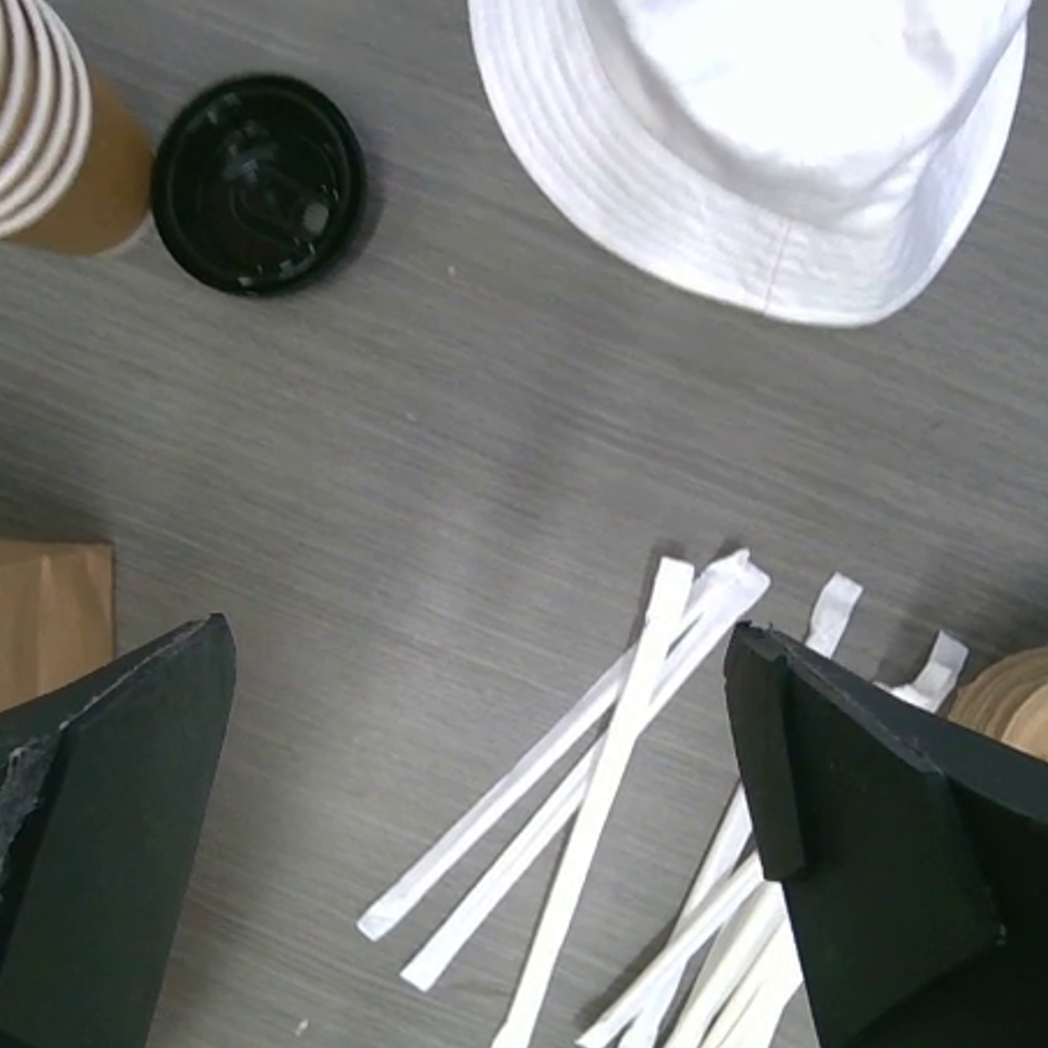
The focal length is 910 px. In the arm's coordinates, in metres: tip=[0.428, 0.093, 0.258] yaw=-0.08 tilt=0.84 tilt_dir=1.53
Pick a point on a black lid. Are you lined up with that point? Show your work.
Black lid: pixel (260, 167)
Spot straight below the gripper: (516, 559)
Error right in the picture ≈ -0.109 m
Error up in the picture ≈ 0.166 m
Picture right, in the arm's axes = (cos(yaw), sin(yaw)) = (cos(-0.08), sin(-0.08)) = (0.997, -0.080)
Picture up, in the arm's axes = (-sin(yaw), cos(yaw)) = (0.080, 0.997)
Move = error right · picture right + error up · picture up = -0.109 · (0.997, -0.080) + 0.166 · (0.080, 0.997) = (-0.095, 0.174) m
Goal = tip + move = (0.428, 0.093) + (-0.095, 0.174) = (0.333, 0.267) m
Length of the move = √((-0.095)² + 0.174²) = 0.198 m
Lined up (within 0.02 m)? 0.198 ≥ 0.02, so no
